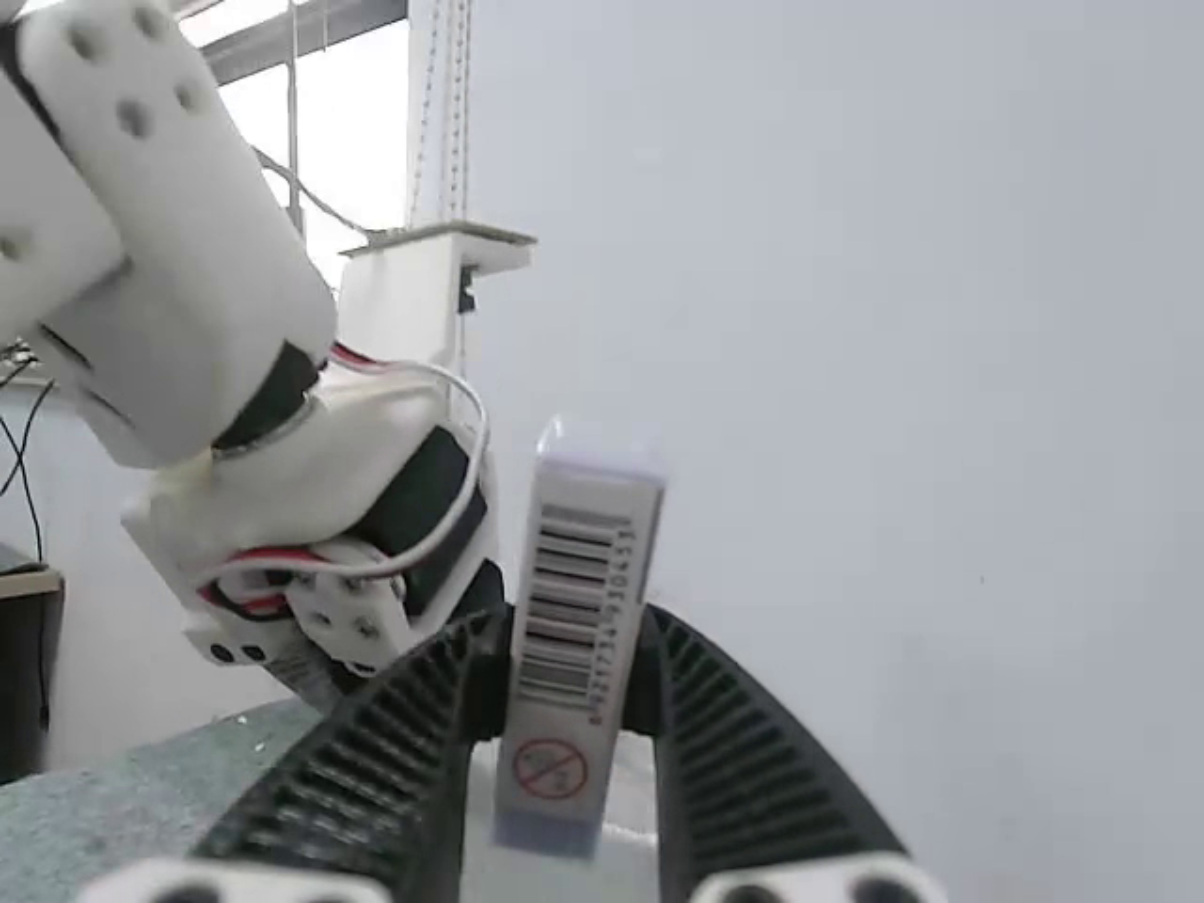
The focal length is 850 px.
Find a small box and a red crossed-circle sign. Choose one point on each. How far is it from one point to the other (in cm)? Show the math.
Small box: at (570, 648), depth: about 11.3 cm
Red crossed-circle sign: at (548, 768), depth: about 12.0 cm
Difference in the image plane: about 1.9 cm
Depth difference = 12.0 - 11.3 = 0.7 cm
Straight-line distance = sqrt(difference in the image plane^2 + depth difference^2) = sqrt(1.9^2 + 0.7^2) = 2.0 cm
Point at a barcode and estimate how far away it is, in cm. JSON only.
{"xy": [569, 572], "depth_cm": 10.9}
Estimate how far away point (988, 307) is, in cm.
37.4
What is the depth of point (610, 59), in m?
0.52
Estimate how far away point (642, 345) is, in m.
0.49
